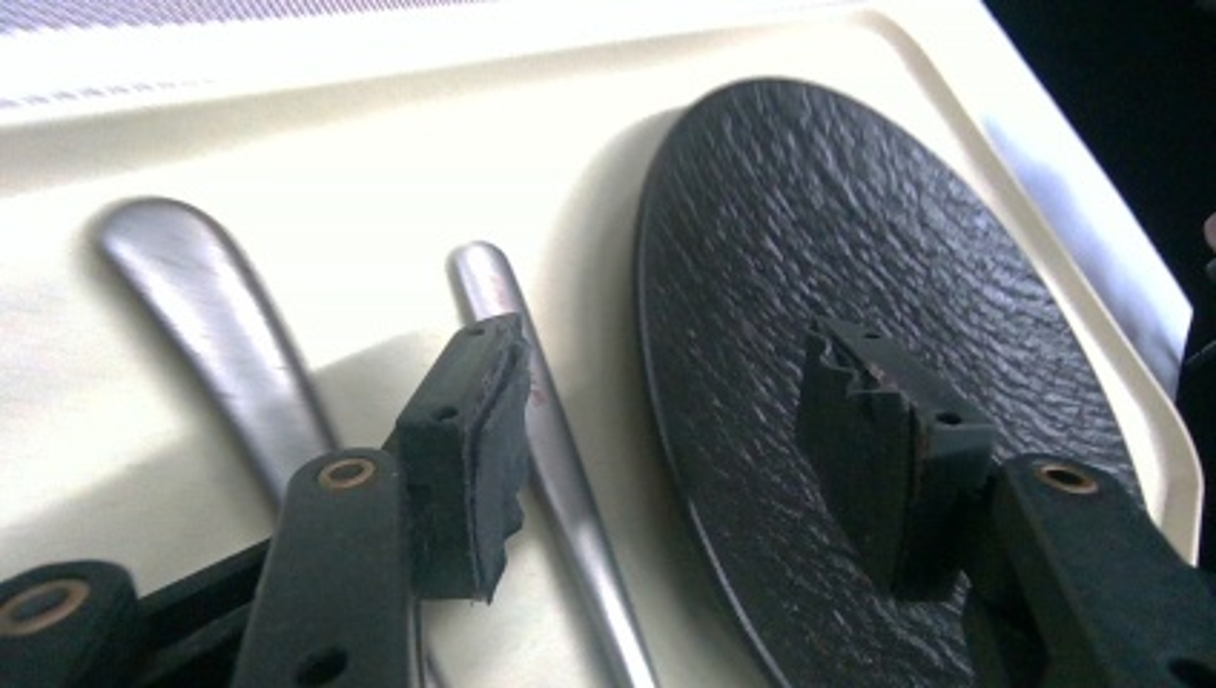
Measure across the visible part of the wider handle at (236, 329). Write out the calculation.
Physical size: about 1.5 cm
Edges: (188, 362), (271, 306)
Size in pixels = sqrt((271 - 188)^2 + (362 - 306)^2) = 100 px
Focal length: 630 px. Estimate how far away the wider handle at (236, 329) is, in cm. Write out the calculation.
Distance from the camera = focal length * physical size / size in pixels = 630 * 1.5 / 100 = 9.4 cm
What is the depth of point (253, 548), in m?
0.067
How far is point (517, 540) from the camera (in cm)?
11.6
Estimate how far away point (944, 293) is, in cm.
22.1
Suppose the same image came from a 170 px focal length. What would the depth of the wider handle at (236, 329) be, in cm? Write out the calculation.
Distance from the camera = focal length * physical size / size in pixels = 170 * 1.5 / 100 = 2.5 cm
